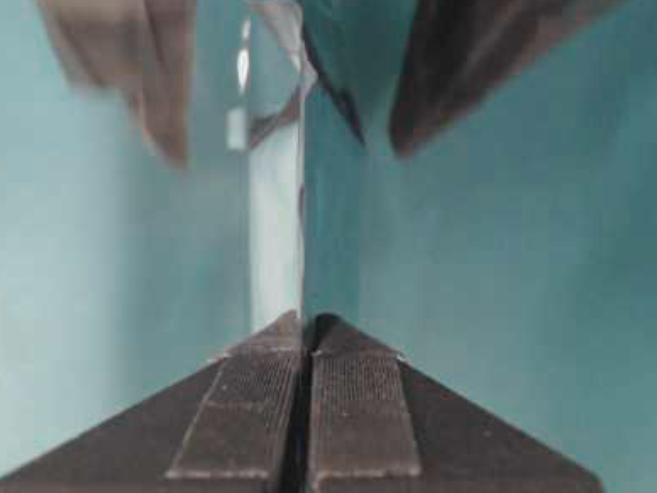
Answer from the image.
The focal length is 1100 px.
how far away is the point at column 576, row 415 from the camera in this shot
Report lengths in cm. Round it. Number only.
36
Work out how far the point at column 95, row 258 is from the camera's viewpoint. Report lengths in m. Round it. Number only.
0.32
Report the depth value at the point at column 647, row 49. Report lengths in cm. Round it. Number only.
32
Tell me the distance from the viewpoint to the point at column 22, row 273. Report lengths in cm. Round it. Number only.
32
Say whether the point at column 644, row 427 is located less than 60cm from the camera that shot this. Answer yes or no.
Yes.
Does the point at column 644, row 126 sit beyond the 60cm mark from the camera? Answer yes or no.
No.
